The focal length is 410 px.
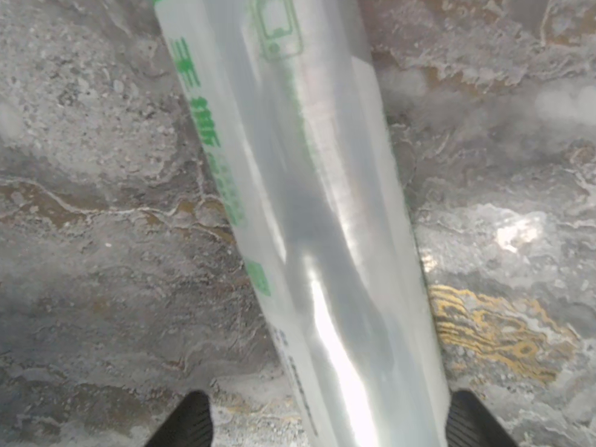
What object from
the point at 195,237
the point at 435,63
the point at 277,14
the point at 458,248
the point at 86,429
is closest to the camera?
the point at 277,14

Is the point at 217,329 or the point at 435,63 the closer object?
the point at 435,63

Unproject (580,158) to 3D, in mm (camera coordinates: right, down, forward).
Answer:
(90, -19, 120)

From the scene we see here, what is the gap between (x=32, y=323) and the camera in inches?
7.48

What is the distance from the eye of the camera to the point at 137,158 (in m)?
0.152

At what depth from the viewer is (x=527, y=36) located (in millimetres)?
110

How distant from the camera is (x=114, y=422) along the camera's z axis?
0.203 m

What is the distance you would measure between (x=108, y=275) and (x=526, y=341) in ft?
0.537

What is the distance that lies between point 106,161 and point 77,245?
3.7 centimetres

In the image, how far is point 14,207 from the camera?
6.69 inches

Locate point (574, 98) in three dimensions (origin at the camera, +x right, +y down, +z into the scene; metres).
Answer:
(0.085, -0.036, 0.114)

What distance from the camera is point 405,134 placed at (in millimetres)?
129

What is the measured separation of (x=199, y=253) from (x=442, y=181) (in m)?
0.094

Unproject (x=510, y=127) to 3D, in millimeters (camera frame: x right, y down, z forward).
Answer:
(67, -28, 121)

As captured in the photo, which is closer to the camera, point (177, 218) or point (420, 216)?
point (420, 216)

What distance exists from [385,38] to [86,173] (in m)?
0.117

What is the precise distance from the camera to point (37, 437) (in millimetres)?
216

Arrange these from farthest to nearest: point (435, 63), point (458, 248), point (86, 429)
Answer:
point (86, 429)
point (458, 248)
point (435, 63)

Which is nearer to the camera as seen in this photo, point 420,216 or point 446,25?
point 446,25

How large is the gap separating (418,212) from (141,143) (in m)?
0.101

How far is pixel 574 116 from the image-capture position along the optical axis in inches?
4.55

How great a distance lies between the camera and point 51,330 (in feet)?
0.622
